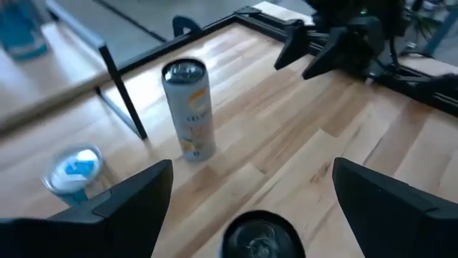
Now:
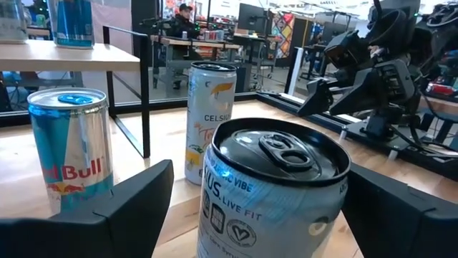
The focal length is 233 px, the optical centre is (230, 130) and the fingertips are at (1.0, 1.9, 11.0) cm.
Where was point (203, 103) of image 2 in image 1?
[182, 109]
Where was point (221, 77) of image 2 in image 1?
[192, 87]
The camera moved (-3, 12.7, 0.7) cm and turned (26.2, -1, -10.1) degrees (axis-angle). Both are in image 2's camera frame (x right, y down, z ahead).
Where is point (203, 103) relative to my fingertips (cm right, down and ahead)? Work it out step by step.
Match in image 1: (182, 109)
Lens distortion: small
Without the rotation = (182, 109) rotated by (-26.2, 1, 10.1) degrees = (178, 210)
Shift in y = 210 - 103 = 107 px
Pixels from centre = 210 - 130 = 80 px
Depth = (focal length * move down - pixels from centre * move ahead) / shift = (233 * 12.7 - 80 * 0.7) / 107 = (2959.1 - 56) / 107 = 2903.1 / 107 = 27.1 cm
Right of the camera = (x - centre x) * depth / focal length = (203 - 230) * 27.1 / 233 = -3.1 cm
Down from the camera = (y - centre y) * depth / focal length = (103 - 130) * 27.1 / 233 = -3.1 cm
Offset = (right, down, depth) - fingertips = (-3.1, -3.1, 27.1) - (1.0, 1.9, 11.0) = (-4.1, -5.0, 16.1) cm
Between the fingers? no
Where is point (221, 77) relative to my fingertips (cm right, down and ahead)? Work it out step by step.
Match in image 1: (192, 87)
Lens distortion: small
Without the rotation = (192, 87) rotated by (-26.2, 1, 10.1) degrees = (194, 189)
Shift in y = 189 - 77 = 112 px
Pixels from centre = 189 - 130 = 59 px
Depth = (focal length * move down - pixels from centre * move ahead) / shift = (233 * 12.7 - 59 * 0.7) / 112 = (2959.1 - 41.3) / 112 = 2917.8 / 112 = 26.1 cm
Right of the camera ≈ -1.0 cm
Down from the camera ≈ -6.1 cm
Offset = (right, down, depth) - fingertips = (-1.0, -6.1, 26.1) - (1.0, 1.9, 11.0) = (-2.0, -8.0, 15.1) cm
Between the fingers? no
